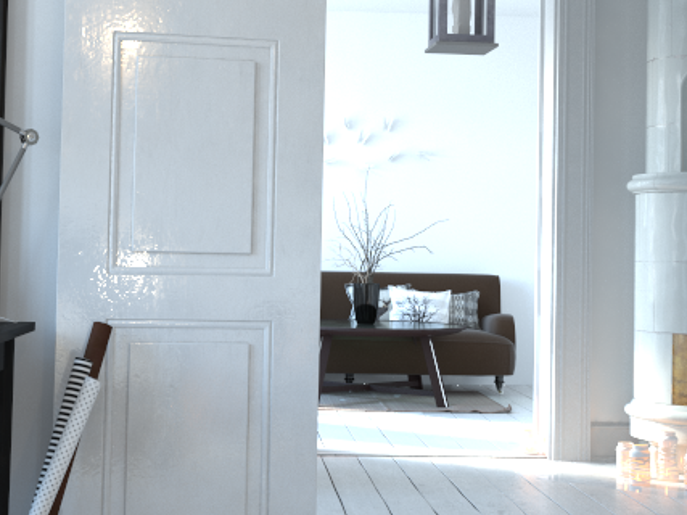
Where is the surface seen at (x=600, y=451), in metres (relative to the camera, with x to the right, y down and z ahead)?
(1.22, 0.92, 6.86)

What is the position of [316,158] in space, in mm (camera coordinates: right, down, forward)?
(-71, -255, 3658)

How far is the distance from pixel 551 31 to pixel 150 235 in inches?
150

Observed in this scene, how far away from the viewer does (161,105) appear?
3.57 metres

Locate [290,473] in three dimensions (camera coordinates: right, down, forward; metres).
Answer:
(-0.14, 0.55, 3.65)

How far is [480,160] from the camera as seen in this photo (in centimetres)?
1085

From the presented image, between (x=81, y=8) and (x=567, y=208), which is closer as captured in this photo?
(x=81, y=8)

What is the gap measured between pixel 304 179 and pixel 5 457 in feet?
3.32

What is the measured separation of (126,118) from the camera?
3.55 meters

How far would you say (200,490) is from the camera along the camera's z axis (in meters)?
3.59

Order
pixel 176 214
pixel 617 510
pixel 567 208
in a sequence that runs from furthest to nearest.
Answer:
pixel 567 208 → pixel 617 510 → pixel 176 214

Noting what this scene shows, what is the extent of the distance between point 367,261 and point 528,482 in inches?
139

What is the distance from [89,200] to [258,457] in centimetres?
78

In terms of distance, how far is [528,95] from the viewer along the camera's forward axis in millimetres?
10871

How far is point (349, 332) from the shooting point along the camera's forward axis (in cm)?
888

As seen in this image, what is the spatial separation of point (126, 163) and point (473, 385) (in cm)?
749

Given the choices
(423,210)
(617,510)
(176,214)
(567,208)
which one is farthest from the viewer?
(423,210)

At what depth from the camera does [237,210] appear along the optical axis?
361 cm

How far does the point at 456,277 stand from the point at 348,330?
1.96 metres

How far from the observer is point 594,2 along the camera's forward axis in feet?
22.3

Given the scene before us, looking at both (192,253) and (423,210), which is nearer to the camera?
(192,253)

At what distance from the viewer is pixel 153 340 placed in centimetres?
357
